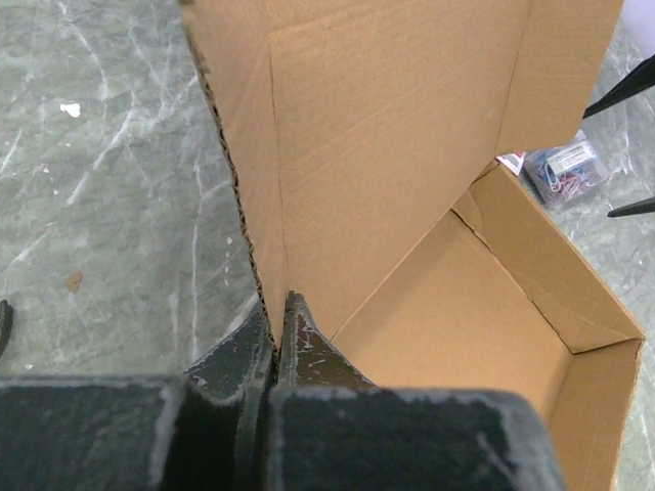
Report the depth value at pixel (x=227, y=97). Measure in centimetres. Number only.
6.9
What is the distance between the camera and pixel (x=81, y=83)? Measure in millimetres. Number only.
294
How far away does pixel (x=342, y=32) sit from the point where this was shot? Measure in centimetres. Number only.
13.3
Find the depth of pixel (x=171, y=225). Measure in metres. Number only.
0.287
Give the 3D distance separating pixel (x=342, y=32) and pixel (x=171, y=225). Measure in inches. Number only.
7.7
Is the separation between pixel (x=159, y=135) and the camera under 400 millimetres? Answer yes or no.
Yes
